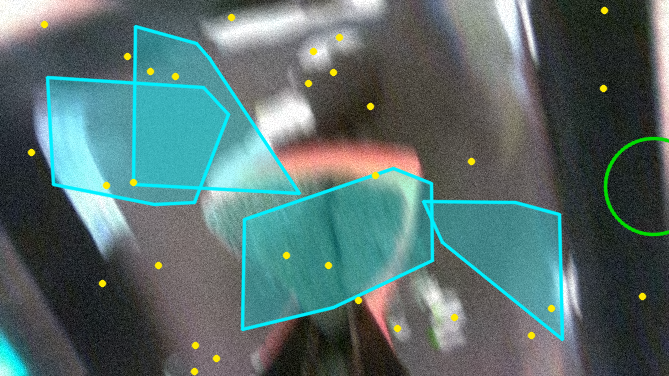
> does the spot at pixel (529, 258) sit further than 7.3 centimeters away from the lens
Yes.
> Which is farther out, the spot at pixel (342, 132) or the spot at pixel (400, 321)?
spot at pixel (400, 321)
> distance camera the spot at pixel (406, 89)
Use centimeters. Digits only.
12.0
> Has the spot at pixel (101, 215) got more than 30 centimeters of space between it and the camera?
No.
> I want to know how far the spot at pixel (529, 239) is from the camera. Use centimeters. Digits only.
13.4
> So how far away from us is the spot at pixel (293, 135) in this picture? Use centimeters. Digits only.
12.4
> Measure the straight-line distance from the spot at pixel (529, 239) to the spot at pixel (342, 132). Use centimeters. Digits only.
8.6
